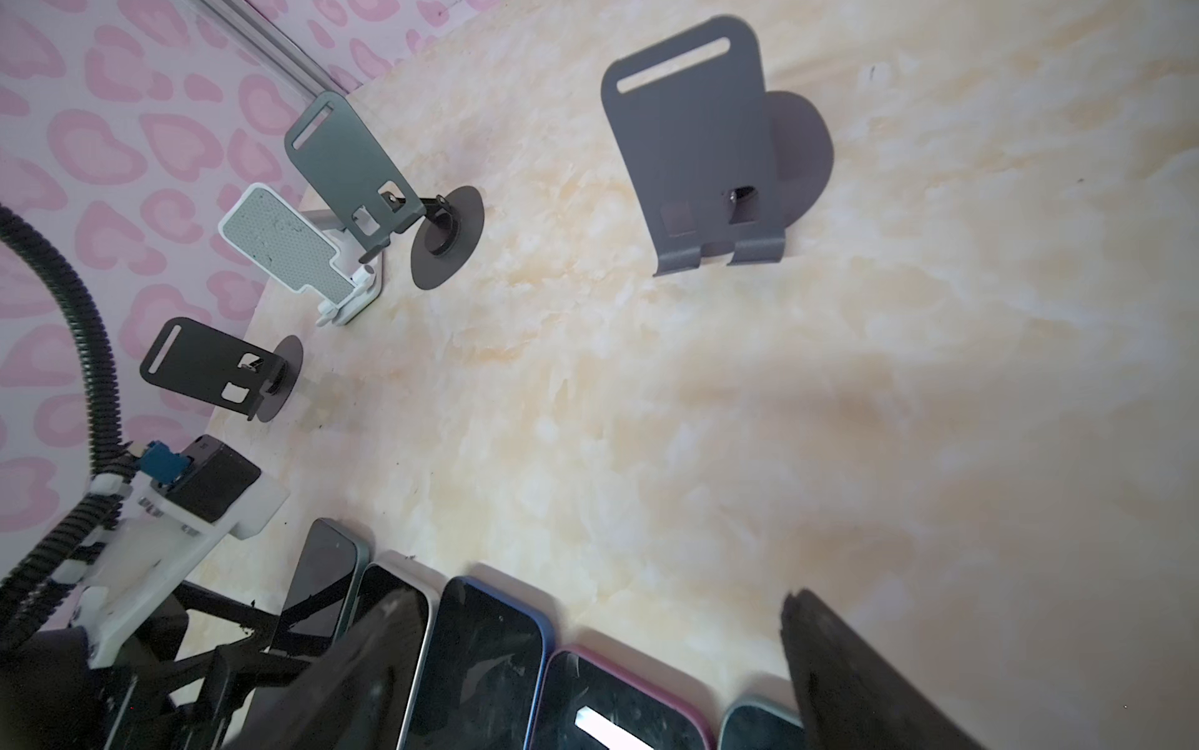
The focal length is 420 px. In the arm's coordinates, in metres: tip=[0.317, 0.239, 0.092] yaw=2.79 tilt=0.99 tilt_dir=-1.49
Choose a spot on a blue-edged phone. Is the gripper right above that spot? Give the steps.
Blue-edged phone: pixel (493, 636)
Going straight down, the gripper lands at: (710, 595)
Offset right in the picture ≈ -0.100 m
Offset up in the picture ≈ -0.018 m
Picture right, in the arm's axes = (cos(yaw), sin(yaw)) = (cos(2.79), sin(2.79)) = (-0.939, 0.344)
Picture up, in the arm's axes = (-sin(yaw), cos(yaw)) = (-0.344, -0.939)
Move = offset right × picture right + offset up × picture up = -0.100 × (-0.939, 0.344) + (-0.018) × (-0.344, -0.939) = (0.100, -0.017) m
New position = tip + move = (0.317, 0.239) + (0.100, -0.017) = (0.417, 0.222) m
Length of the move = √(0.100² + (-0.017)²) = 0.101 m
Lined up (within 0.02 m)? 0.101 ≥ 0.02, so no
